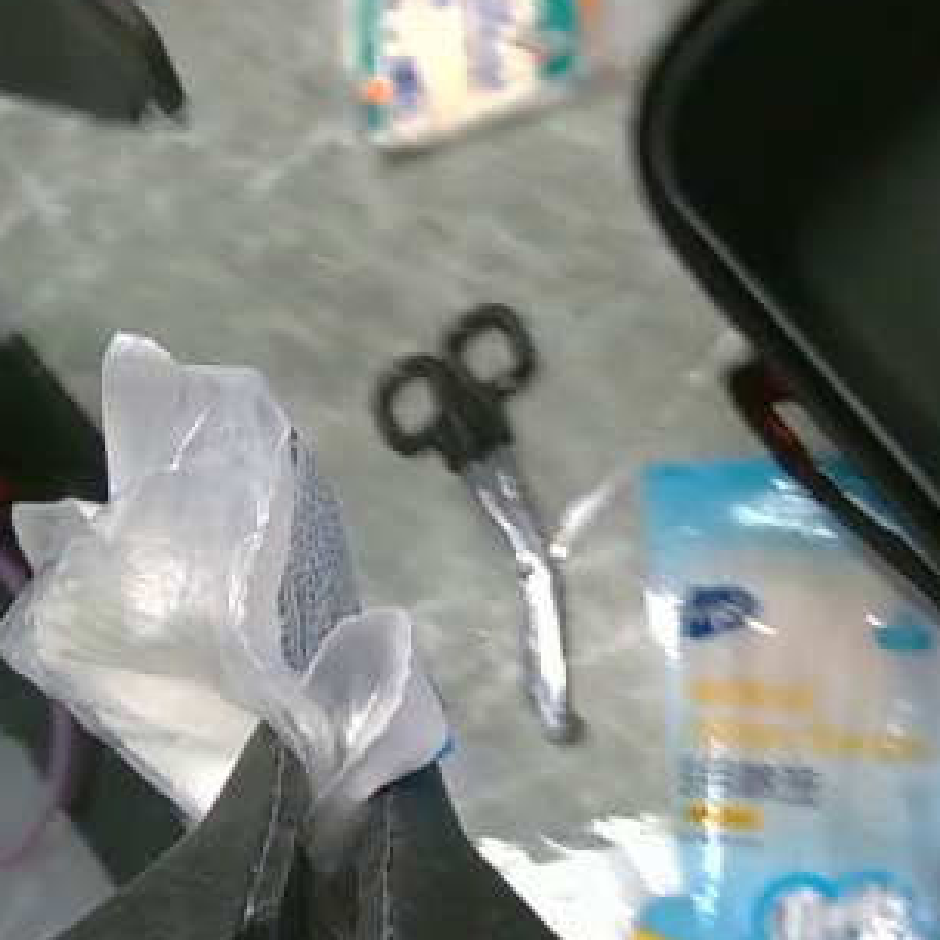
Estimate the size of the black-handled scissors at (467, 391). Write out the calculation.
Physical span: about 6.1 cm
Edge pixels: (391, 445), (533, 346)
Span in pixels = sqrt((533 - 391)^2 + (445 - 346)^2) = 173 px
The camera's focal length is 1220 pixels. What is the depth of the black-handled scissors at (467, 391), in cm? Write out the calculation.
Depth = focal length * physical span / span in pixels = 1220 * 6.1 / 173 = 43.0 cm
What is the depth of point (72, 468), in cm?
51.4
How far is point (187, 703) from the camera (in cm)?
15.0
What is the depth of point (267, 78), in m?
0.476
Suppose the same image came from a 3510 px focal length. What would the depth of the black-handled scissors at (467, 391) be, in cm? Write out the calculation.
Depth = focal length * physical span / span in pixels = 3510 * 6.1 / 173 = 123.8 cm
